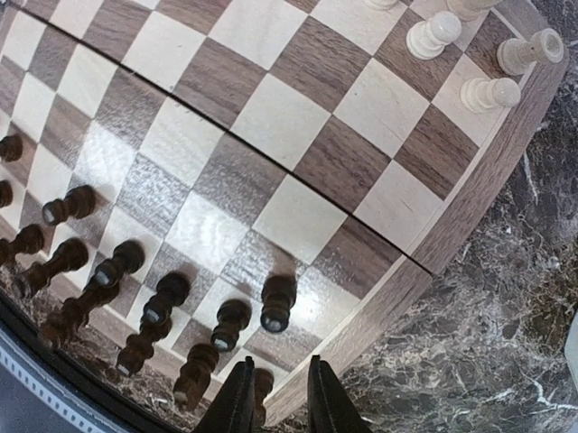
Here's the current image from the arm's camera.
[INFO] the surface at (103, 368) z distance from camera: 20.3cm.
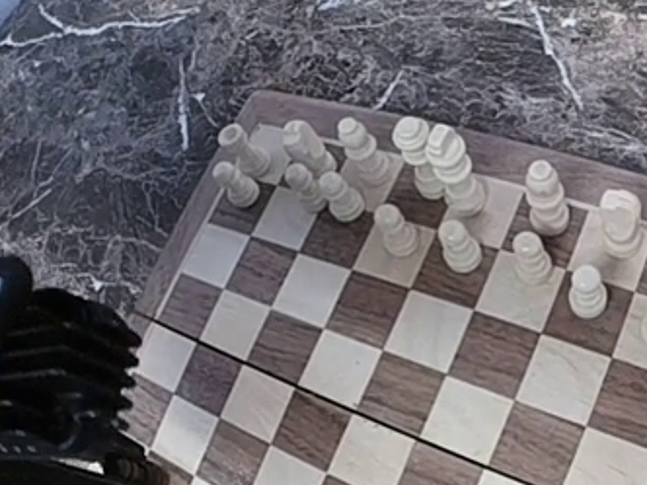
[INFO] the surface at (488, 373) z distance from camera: 26.0cm.
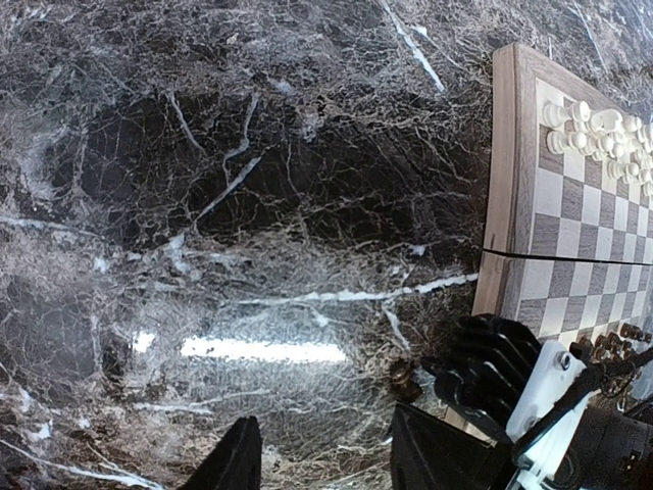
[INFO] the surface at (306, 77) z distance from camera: 17.3cm.
